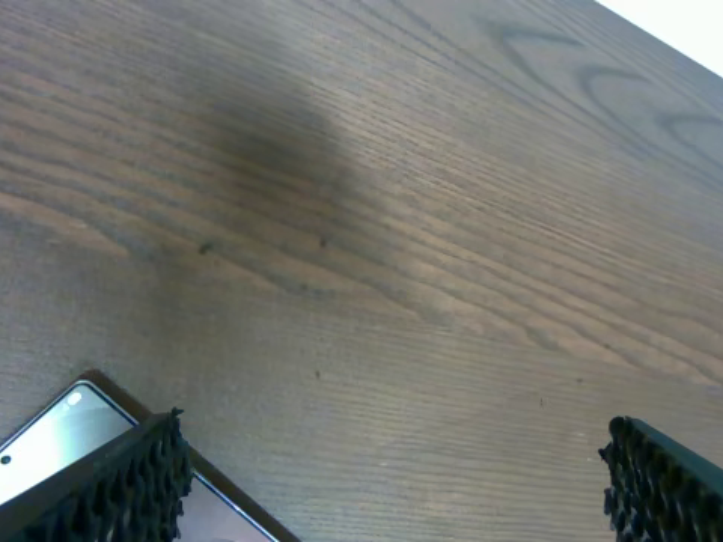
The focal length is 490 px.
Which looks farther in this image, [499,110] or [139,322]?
[499,110]

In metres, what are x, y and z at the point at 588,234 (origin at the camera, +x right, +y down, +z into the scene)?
(0.180, -0.029, 0.372)

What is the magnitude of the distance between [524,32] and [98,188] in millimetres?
348

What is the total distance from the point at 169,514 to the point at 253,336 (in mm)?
170

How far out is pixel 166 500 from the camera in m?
0.091

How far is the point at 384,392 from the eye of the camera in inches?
10.97

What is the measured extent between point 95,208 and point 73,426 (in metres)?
0.101

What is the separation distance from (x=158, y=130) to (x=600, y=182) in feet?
1.083

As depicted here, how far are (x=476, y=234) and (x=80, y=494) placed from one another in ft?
0.954

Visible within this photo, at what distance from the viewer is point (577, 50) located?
0.425 meters

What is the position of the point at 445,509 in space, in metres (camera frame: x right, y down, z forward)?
(0.048, 0.136, 0.274)

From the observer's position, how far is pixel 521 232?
346mm

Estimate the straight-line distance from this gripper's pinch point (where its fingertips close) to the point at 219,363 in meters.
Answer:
0.176

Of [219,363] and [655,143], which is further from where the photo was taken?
[655,143]

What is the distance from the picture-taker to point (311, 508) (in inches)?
9.80

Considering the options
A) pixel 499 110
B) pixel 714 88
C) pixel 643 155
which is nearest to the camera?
pixel 499 110

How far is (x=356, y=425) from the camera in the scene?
0.268m

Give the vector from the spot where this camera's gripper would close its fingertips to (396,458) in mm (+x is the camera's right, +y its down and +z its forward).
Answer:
(11, 70, 176)

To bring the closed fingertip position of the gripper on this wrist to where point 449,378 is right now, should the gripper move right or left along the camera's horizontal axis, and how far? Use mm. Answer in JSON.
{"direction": "right", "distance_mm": 45}

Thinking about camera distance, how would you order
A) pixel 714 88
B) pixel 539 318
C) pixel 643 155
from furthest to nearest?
1. pixel 714 88
2. pixel 643 155
3. pixel 539 318

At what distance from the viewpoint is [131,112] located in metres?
0.267

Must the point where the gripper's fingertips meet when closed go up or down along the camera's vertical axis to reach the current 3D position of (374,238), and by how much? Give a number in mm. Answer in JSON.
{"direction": "up", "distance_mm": 54}

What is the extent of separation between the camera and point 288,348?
0.265 m

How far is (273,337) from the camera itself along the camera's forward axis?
26.4 cm

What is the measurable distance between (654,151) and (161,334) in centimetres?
44.0

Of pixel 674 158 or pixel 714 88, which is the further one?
pixel 714 88

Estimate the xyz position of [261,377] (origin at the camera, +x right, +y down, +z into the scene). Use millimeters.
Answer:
(-50, 54, 257)
